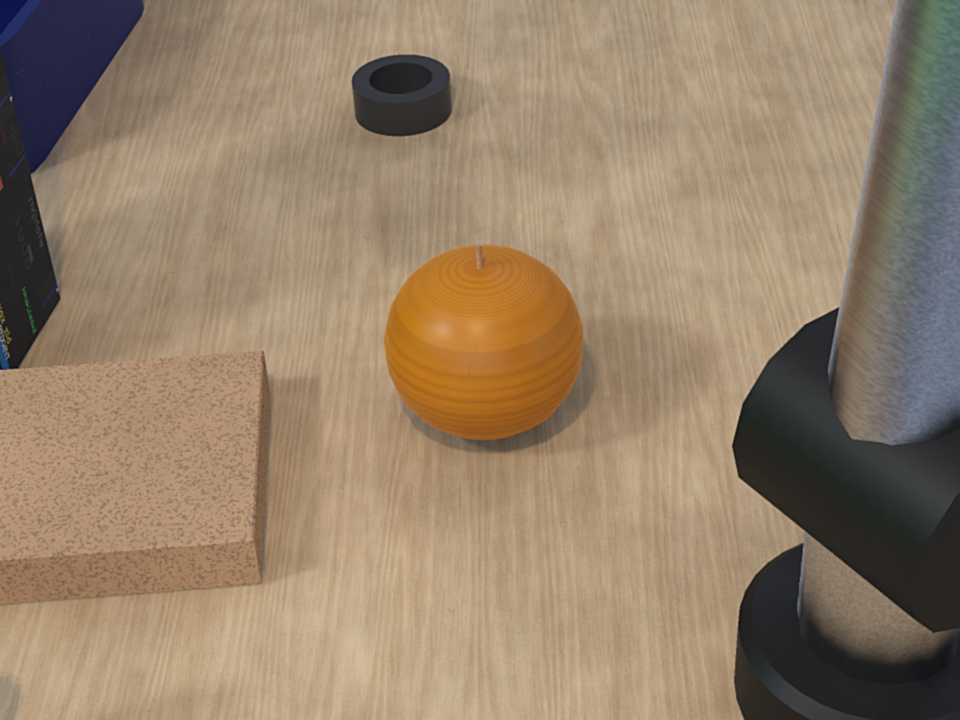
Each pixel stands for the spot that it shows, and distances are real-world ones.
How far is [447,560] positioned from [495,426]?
0.055m

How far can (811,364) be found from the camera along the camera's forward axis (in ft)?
1.621

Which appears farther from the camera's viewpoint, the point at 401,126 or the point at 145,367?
the point at 401,126

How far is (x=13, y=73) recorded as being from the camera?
0.814 m

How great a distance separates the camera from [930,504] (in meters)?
0.457

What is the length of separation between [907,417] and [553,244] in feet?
1.089

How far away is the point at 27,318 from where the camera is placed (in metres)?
0.727

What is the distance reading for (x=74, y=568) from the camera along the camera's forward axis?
1.988 ft

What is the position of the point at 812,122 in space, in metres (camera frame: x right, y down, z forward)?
(0.164, -0.117, 0.850)

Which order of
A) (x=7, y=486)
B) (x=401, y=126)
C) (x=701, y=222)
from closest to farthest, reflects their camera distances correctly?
1. (x=7, y=486)
2. (x=701, y=222)
3. (x=401, y=126)

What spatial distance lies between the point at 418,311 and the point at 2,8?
461 mm

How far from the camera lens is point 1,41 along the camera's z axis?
80.5 cm

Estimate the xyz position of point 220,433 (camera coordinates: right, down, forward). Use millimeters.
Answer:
(-98, 28, 648)

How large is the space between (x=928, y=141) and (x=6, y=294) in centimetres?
41.7

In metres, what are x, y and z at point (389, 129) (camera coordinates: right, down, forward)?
(-0.045, -0.115, 0.855)

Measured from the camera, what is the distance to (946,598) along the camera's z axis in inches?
18.89

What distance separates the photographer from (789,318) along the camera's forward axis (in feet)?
2.384

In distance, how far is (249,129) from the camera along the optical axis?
869 mm

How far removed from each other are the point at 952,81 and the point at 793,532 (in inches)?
9.94

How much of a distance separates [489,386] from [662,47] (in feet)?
1.146

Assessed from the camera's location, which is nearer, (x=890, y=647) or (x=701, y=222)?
(x=890, y=647)

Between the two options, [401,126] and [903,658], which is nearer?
[903,658]

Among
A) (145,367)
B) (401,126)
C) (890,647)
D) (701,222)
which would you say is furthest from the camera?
(401,126)
